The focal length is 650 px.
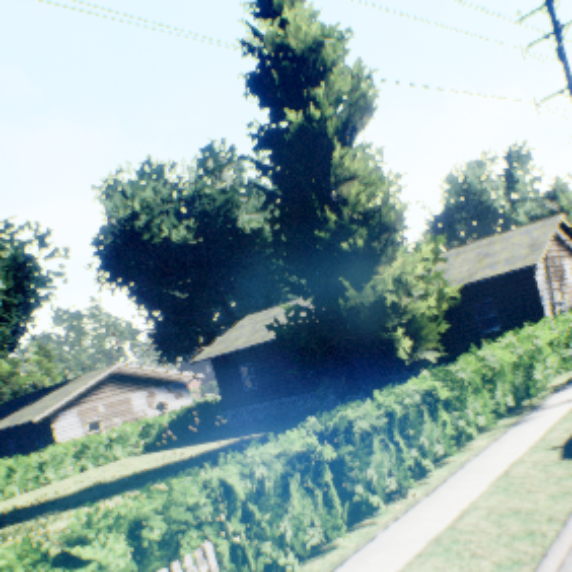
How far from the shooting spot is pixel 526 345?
67.5 ft

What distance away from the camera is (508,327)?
29146mm

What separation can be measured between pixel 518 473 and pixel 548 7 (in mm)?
14438

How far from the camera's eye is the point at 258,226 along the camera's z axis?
52.6 m

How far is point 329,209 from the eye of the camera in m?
29.5

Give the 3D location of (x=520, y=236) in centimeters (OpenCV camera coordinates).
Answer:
(1164, -237, 3201)

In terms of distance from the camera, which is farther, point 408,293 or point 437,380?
point 408,293

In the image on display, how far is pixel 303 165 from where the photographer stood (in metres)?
30.1

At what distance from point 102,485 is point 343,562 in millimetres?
20762

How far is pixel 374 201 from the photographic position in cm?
2824

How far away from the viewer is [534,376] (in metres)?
21.0

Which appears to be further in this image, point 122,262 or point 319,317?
point 122,262

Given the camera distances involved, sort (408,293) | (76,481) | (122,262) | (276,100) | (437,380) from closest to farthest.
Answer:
(437,380) → (408,293) → (276,100) → (76,481) → (122,262)

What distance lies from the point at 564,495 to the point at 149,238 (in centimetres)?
4789

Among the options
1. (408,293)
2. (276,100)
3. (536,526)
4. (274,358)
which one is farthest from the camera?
(274,358)

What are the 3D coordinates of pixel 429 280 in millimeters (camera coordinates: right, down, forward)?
(6871, -157, 30852)

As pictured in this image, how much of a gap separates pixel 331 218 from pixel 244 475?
19.2 metres

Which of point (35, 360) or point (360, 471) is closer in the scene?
point (360, 471)

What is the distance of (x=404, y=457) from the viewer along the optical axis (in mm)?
12996

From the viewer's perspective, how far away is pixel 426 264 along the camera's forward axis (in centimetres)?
2700

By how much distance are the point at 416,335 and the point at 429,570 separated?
1894cm

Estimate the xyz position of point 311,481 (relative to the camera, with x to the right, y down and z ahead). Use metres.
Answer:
(0.44, 3.29, 10.55)

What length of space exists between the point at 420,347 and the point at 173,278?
32780 millimetres
